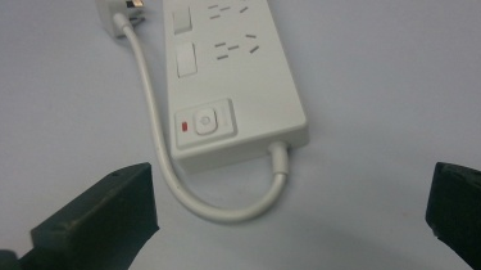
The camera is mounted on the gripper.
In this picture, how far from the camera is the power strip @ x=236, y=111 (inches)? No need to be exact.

About 7 inches.

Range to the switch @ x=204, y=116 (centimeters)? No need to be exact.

About 17 centimeters.

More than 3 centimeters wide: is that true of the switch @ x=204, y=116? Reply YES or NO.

NO.

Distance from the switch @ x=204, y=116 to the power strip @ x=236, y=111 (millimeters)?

About 20 millimeters.

